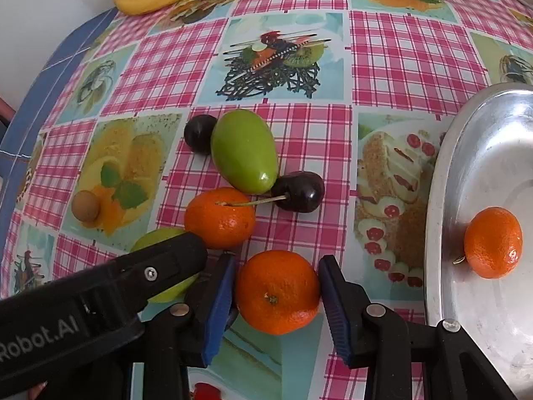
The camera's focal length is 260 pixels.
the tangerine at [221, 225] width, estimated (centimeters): 3.6
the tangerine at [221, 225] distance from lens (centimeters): 12.4
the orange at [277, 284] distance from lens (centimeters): 10.4
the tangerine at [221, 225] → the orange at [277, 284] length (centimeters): 4.0
